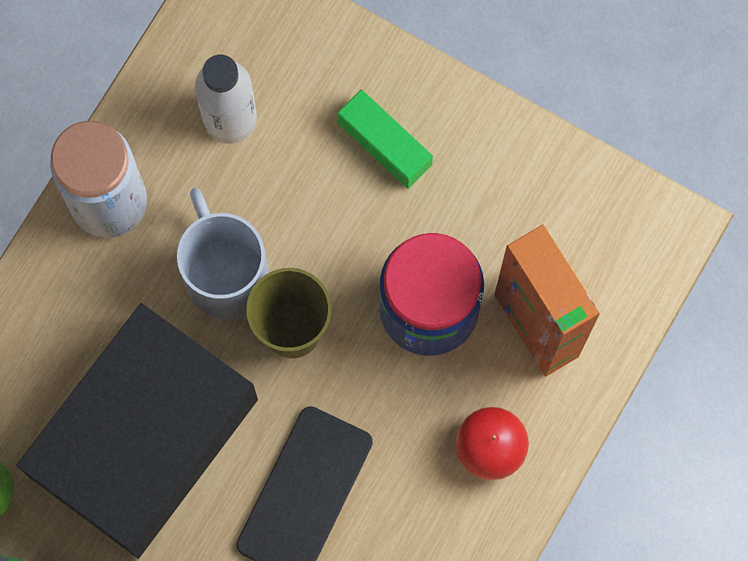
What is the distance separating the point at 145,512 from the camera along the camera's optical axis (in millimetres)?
1924

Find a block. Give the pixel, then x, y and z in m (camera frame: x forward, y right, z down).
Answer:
(384, 139), at (2.045, 0.009, -0.126)

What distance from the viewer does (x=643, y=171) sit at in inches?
81.72

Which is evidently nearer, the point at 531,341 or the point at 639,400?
the point at 531,341

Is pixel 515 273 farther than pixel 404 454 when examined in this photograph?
No

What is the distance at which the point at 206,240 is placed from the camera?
6.687 feet

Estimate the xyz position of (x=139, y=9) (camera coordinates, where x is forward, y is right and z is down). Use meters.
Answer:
(3.067, -0.313, -0.362)

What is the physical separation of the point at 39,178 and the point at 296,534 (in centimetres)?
114.2

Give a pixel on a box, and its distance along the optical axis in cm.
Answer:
(545,300), 185.1 cm

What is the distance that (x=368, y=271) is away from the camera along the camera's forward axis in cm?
205.5

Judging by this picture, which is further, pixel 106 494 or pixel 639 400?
pixel 639 400

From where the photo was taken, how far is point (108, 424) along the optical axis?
1940 mm

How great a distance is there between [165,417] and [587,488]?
1095 mm

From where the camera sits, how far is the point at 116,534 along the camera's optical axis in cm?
192.0

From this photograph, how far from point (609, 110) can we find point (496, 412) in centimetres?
113.1

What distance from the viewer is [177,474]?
1.931m

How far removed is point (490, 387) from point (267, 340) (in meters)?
0.202

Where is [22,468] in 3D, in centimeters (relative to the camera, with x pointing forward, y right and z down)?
(193.2, -29.6, 15.9)

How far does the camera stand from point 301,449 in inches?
79.22
